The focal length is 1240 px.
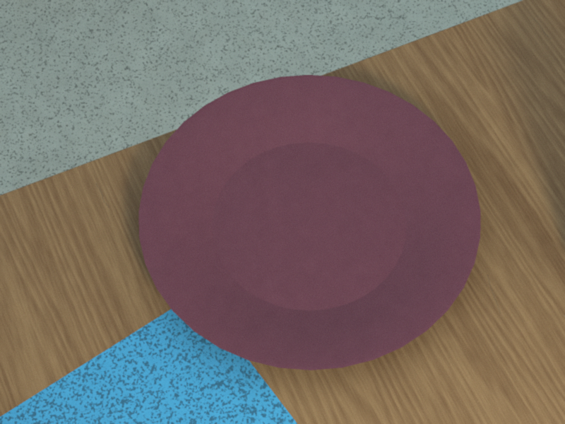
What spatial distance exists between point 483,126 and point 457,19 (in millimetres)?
1306

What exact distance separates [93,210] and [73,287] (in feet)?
0.225

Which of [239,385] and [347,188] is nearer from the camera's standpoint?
[239,385]

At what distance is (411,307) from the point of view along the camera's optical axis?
90.3 cm

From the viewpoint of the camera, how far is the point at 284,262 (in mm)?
935

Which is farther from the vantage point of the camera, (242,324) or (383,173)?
(383,173)

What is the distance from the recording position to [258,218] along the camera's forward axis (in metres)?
0.955

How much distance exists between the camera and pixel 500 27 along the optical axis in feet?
3.454

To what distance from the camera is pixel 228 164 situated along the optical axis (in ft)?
3.210

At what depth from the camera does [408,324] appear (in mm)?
893

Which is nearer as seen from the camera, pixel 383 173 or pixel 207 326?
pixel 207 326

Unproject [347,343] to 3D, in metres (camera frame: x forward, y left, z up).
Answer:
(0.888, -0.046, -0.094)

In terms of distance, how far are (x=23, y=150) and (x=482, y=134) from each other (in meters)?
1.287

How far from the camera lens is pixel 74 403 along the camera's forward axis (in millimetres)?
884

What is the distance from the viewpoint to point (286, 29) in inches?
88.96

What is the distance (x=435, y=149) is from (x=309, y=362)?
0.207 metres

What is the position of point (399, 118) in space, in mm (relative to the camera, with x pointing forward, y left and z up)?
(986, -93, 74)
